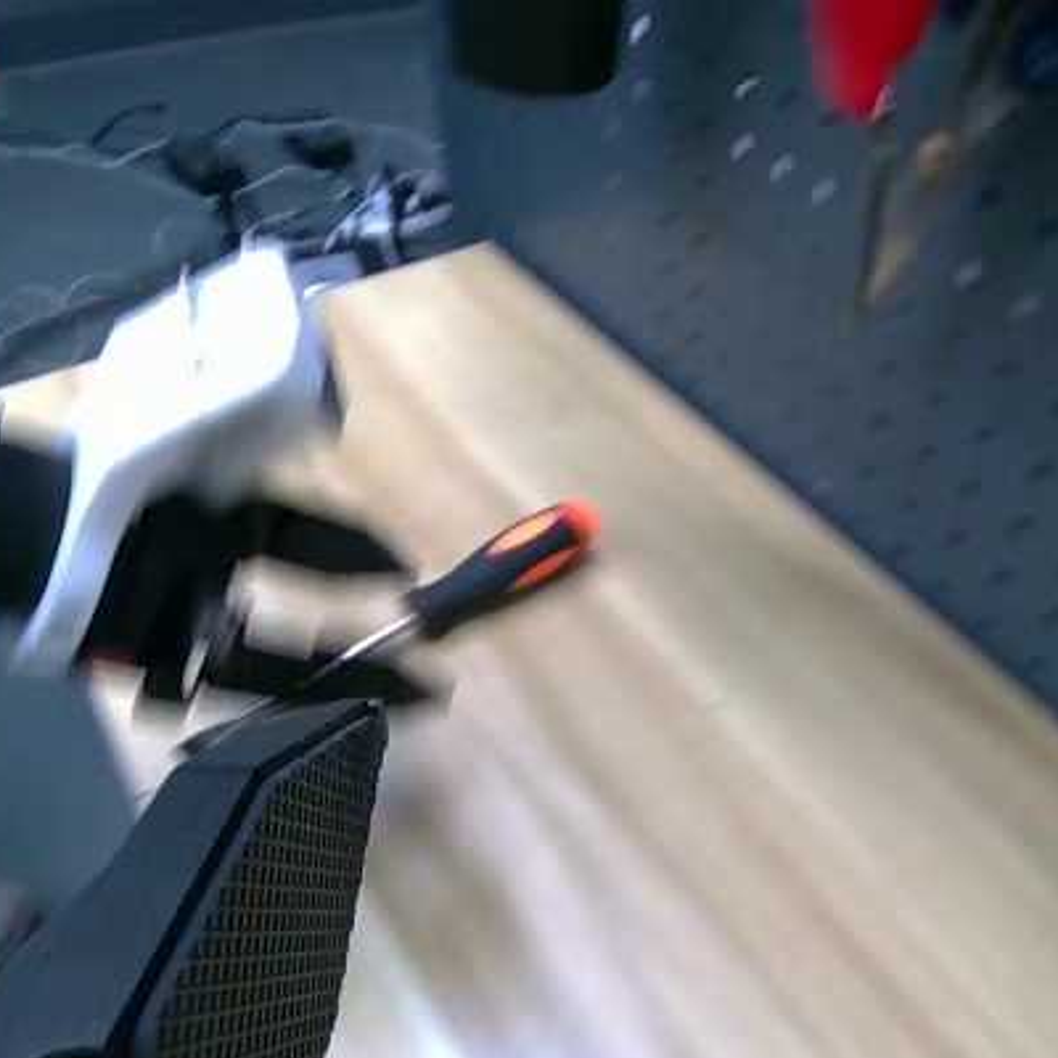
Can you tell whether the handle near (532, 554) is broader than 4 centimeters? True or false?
False.
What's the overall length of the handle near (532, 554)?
8.9 centimeters, roughly.
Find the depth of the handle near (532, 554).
I'd estimate 42.2 centimeters.
